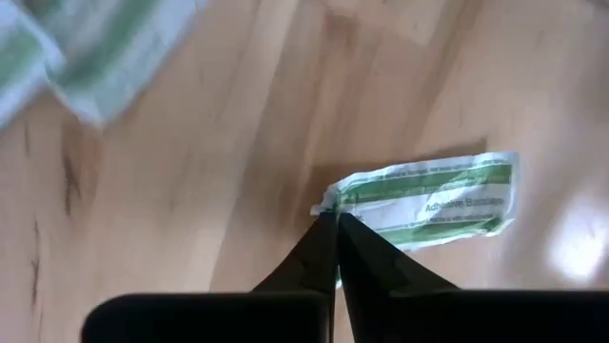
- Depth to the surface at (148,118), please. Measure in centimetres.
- approx. 9.9 centimeters
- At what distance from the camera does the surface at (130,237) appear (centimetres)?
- approx. 10.9 centimeters
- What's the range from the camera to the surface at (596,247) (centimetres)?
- approx. 13.5 centimeters
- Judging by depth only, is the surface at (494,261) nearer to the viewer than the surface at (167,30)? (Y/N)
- N
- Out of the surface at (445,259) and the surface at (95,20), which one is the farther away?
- the surface at (445,259)
